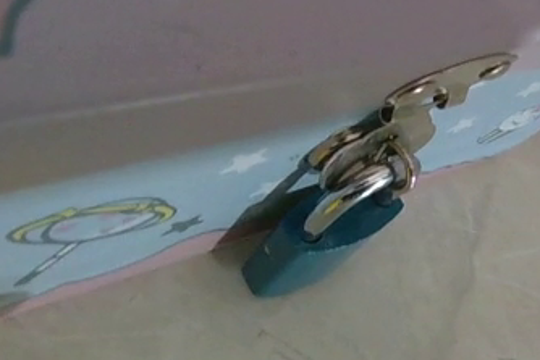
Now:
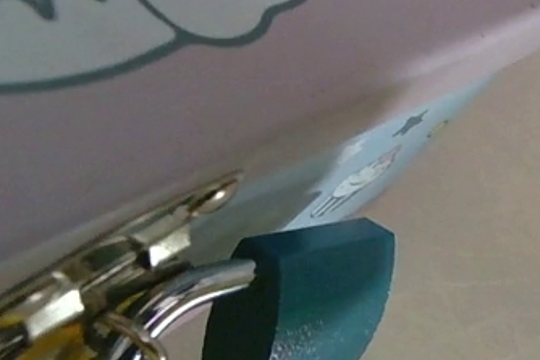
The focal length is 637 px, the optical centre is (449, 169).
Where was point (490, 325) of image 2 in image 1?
out of view
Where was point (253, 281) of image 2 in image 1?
moved
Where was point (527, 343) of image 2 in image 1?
out of view
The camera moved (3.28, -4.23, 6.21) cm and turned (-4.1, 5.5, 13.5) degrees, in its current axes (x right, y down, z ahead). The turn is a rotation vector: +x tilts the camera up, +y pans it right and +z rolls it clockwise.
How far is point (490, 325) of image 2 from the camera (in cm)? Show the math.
Match in image 1: out of view, so can't triangulate
Estimated depth ≈ 14.6 cm
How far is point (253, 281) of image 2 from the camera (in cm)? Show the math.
Match in image 1: it moved, so can't triangulate
Estimated depth ≈ 7.7 cm
